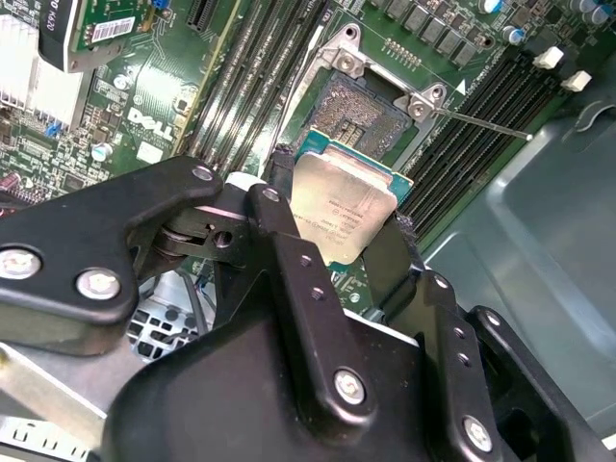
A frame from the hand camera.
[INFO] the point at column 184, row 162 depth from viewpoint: 0.105 m.
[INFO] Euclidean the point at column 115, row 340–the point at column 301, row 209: 0.093 m.
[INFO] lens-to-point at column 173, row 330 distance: 0.307 m.
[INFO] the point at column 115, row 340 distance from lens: 0.062 m.
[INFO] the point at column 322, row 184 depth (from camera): 0.141 m.
